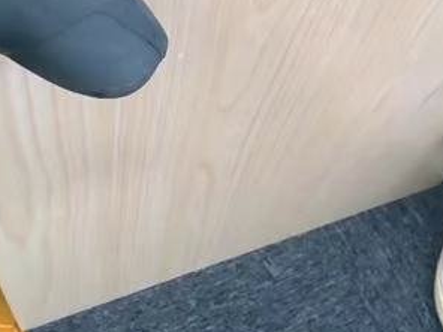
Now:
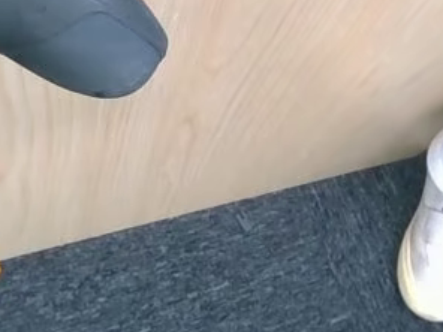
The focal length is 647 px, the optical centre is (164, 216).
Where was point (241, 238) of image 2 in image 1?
[271, 284]
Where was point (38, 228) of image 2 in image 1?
[63, 291]
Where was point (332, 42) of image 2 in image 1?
[339, 70]
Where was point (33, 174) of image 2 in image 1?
[54, 233]
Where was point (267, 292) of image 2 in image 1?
out of view
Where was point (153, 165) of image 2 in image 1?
[173, 215]
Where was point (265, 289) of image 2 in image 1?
out of view
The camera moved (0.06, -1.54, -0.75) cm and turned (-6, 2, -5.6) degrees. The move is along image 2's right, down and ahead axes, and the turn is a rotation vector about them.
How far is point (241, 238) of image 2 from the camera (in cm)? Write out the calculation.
Same point in image 1: (271, 284)
Lens distortion: small
Without the rotation = (271, 284) rotated by (6, -2, 5.6) degrees = (244, 225)
Parallax in y = 225 - 238 = -13 px
Pixels from centre = 225 - 216 = 9 px
Depth = (focal length · move down - pixels from centre · move ahead) / parallax = (647 · (-1.54) - 9 · (-0.75)) / (-13) = (-996.38 - (-6.75)) / (-13) = -989.63 / (-13) = 76.1 cm
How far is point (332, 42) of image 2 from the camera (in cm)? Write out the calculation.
Same point in image 1: (339, 70)
Lens distortion: small
Without the rotation = (339, 70) rotated by (6, -2, 5.6) degrees = (337, 16)
Parallax in y = 16 - 42 = -26 px
Pixels from centre = 16 - 216 = -200 px
Depth = (focal length · move down - pixels from centre · move ahead) / parallax = (647 · (-1.54) - (-200) · (-0.75)) / (-26) = (-996.38 - 150) / (-26) = -1146.38 / (-26) = 44.1 cm
